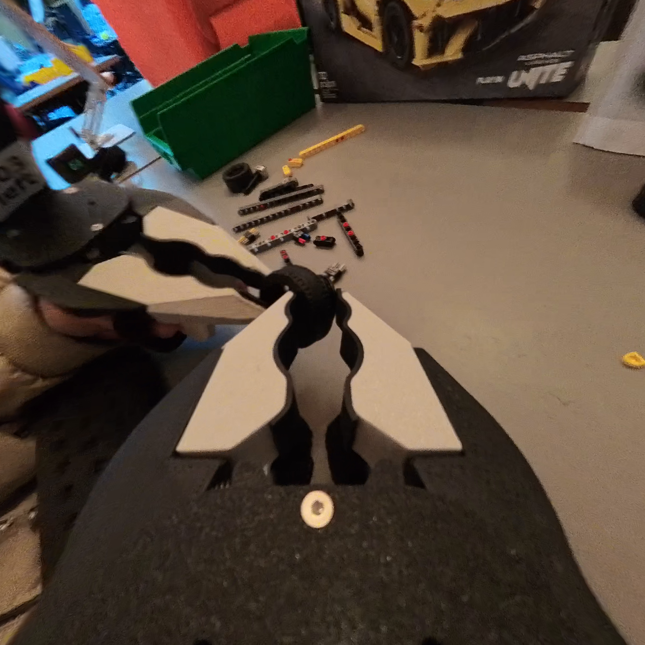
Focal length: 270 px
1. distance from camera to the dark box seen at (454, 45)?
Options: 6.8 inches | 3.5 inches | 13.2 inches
13.2 inches
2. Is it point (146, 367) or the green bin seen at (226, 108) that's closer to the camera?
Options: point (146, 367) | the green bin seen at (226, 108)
point (146, 367)
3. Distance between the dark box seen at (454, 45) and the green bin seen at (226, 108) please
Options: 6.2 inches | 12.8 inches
12.8 inches
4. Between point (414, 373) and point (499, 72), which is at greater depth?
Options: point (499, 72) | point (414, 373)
point (499, 72)
